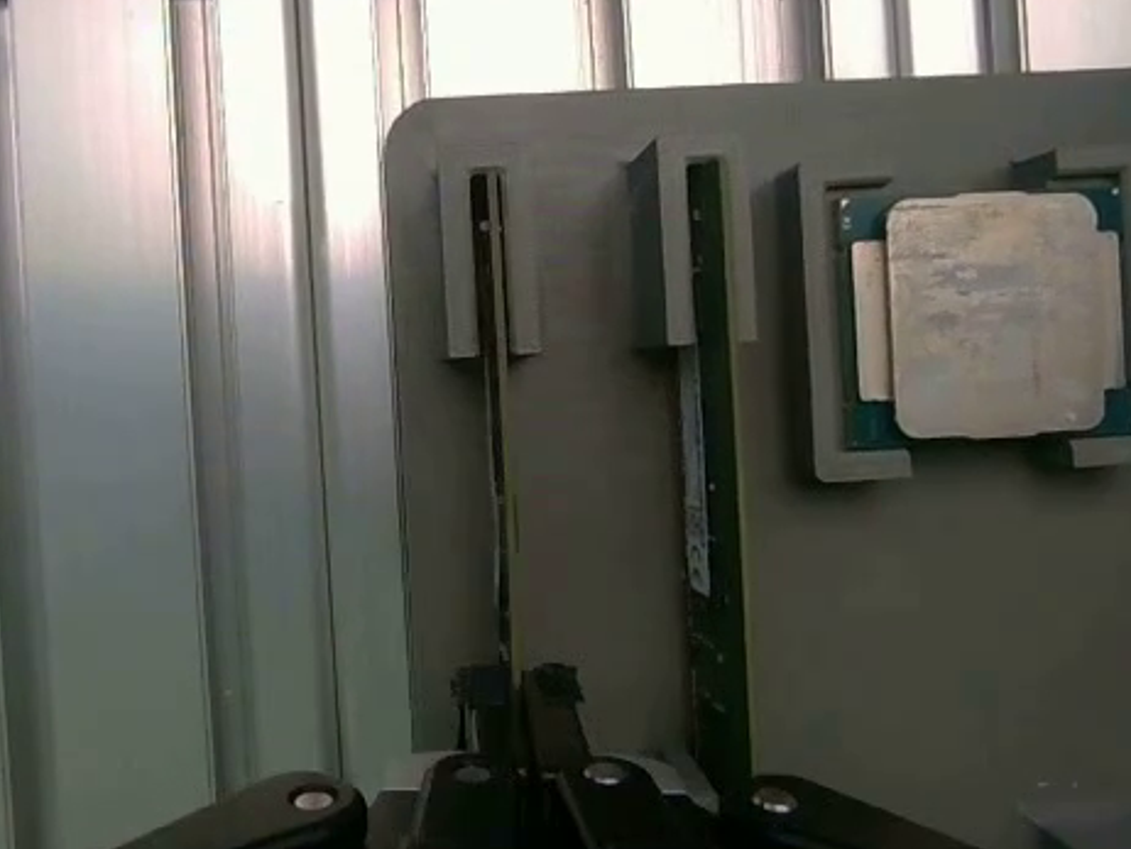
Moving the processor toward the ram: is that a move to the left or to the right in this view?
Answer: left
Down or up: in the picture, where is the processor compared with the grey holder near 892,627?
Answer: up
Is the processor narrow enough to fit between fingers that open to 10 centimeters?
Answer: yes
For moving the ram to the grey holder near 892,627, state the direction in the image: up or down.
Answer: down
